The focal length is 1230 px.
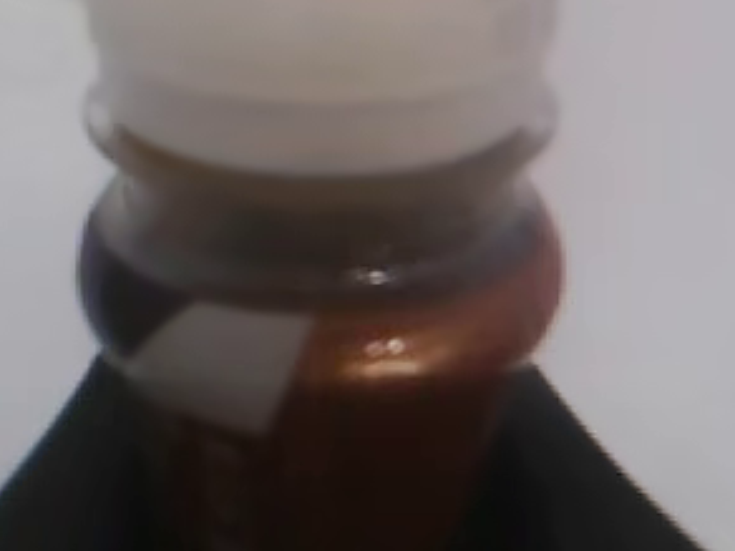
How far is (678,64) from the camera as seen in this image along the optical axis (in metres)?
0.285

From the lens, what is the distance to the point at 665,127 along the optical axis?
0.284 metres

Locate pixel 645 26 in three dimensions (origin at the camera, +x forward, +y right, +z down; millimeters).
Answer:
(285, 64, -57)

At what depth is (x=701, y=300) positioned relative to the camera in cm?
28.3

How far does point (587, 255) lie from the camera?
0.281m

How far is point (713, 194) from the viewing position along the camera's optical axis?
28.5 cm

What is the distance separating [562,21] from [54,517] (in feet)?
0.712

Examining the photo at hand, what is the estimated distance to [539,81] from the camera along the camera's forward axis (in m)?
0.280

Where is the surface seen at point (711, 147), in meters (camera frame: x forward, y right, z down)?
(0.285, 0.078, -0.029)

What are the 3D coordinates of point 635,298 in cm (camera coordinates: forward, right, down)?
(28.1, 5.9, 0.5)

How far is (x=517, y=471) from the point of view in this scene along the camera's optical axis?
0.097 metres

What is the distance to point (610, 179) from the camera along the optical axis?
282mm

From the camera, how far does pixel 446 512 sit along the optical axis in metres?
0.091
